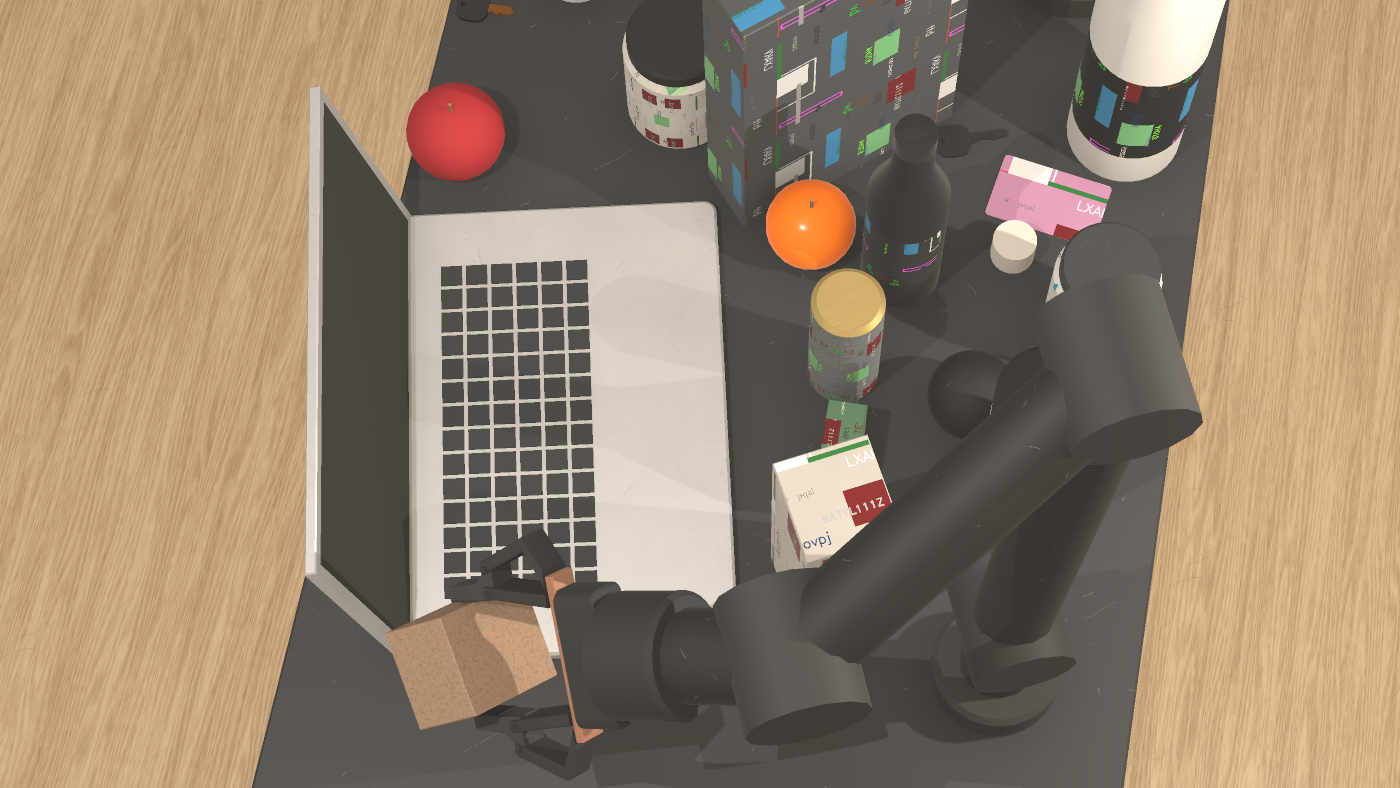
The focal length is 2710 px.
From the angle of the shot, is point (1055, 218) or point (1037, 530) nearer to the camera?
point (1037, 530)

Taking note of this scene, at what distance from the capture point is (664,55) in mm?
2001

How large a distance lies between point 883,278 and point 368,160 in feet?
1.274

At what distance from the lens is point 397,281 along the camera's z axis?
201.1cm

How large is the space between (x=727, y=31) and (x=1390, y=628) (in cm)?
125.4

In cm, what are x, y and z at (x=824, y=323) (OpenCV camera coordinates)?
(8.7, -4.9, 190.0)

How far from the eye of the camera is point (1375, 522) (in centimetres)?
279.7

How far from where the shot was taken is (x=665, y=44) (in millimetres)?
2005

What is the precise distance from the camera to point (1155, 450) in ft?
4.667

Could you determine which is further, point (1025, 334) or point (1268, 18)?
point (1268, 18)

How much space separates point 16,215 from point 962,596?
1.510m

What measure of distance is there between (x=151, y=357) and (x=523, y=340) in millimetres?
973

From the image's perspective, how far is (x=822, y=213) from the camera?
6.591 feet

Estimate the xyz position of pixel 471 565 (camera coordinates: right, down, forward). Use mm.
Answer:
(-166, 125, 1965)

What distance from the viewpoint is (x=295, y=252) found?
2.932 m

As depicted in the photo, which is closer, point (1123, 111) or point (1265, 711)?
point (1123, 111)

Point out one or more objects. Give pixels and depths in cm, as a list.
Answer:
- ball (963, 390): 195.3 cm
- card (1046, 198): 207.7 cm

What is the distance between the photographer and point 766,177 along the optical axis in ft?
6.598
